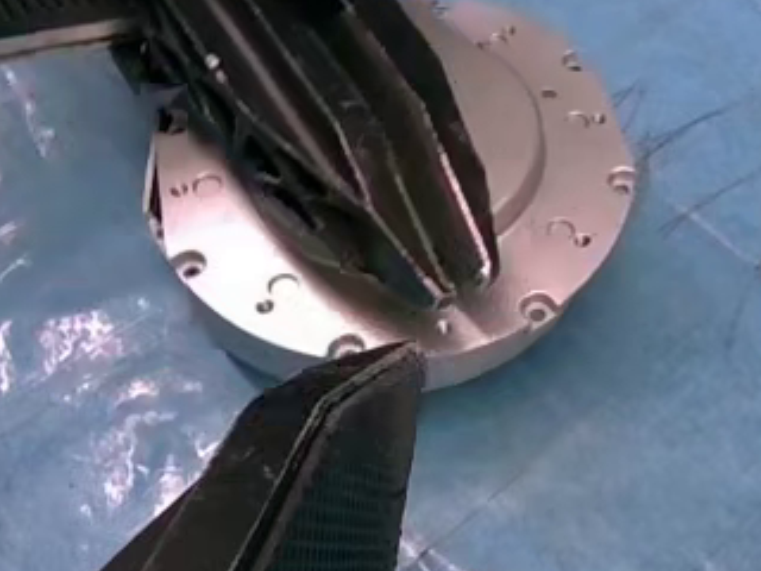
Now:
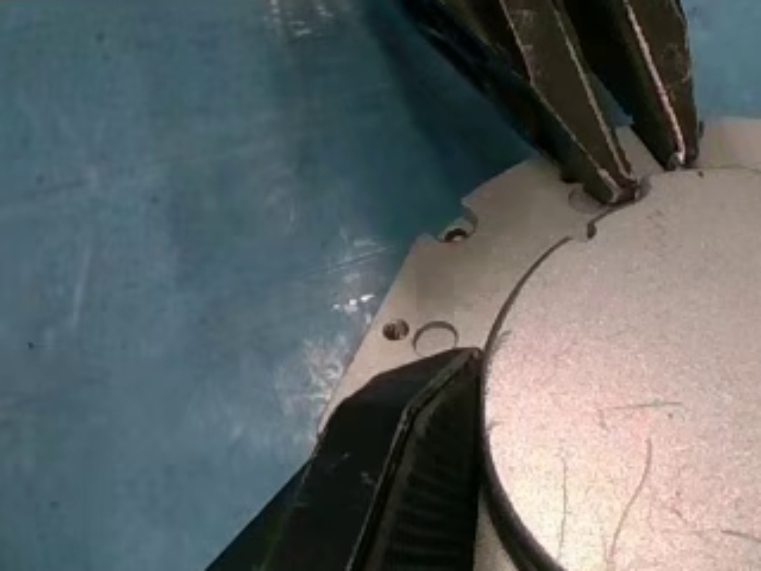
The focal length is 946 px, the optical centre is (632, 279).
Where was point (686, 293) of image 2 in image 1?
hidden
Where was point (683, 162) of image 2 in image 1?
moved
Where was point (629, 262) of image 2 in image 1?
hidden
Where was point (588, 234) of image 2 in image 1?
moved
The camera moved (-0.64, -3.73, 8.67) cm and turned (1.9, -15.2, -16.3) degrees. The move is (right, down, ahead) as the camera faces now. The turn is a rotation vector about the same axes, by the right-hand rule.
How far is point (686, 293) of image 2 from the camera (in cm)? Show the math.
Match in image 1: hidden, so can't triangulate
Estimated depth ~ 10.5 cm
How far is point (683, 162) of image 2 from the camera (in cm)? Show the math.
Match in image 1: it moved, so can't triangulate
Estimated depth ~ 12.1 cm
